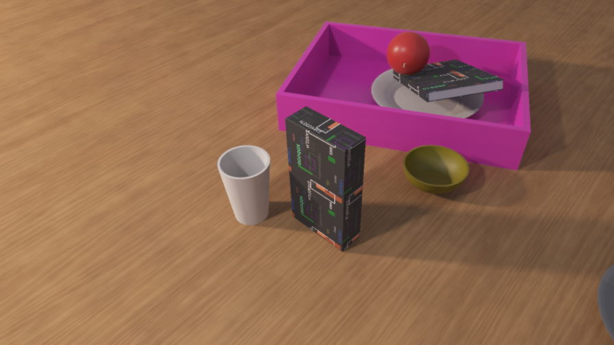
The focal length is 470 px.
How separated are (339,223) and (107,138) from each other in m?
0.48

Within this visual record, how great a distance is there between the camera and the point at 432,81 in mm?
801

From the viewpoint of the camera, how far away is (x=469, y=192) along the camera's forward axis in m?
0.70

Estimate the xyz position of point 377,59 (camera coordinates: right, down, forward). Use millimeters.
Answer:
(153, -244, 1005)

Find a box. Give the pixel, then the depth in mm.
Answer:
[325,175], 560 mm

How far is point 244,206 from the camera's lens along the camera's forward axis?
0.63 meters

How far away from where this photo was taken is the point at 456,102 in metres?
0.87

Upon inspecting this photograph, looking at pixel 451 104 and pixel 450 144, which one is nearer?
pixel 450 144

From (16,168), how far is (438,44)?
0.81 m

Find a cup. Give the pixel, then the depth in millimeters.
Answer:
[248, 189], 609 millimeters

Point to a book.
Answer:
(449, 81)

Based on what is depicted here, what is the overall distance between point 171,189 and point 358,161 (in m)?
0.33

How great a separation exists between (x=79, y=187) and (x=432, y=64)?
2.200ft

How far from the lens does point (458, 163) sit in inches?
28.18

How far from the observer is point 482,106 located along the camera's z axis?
2.840 ft

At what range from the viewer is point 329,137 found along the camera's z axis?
1.735ft

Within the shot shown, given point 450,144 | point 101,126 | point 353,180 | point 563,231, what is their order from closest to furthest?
point 353,180
point 563,231
point 450,144
point 101,126

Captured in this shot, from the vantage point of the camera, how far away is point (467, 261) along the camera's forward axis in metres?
0.60

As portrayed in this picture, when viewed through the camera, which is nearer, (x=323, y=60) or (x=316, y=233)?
(x=316, y=233)

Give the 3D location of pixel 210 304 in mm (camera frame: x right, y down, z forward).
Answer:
(-118, 161, 570)

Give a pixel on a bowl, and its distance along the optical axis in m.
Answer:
[435,168], 0.736 m
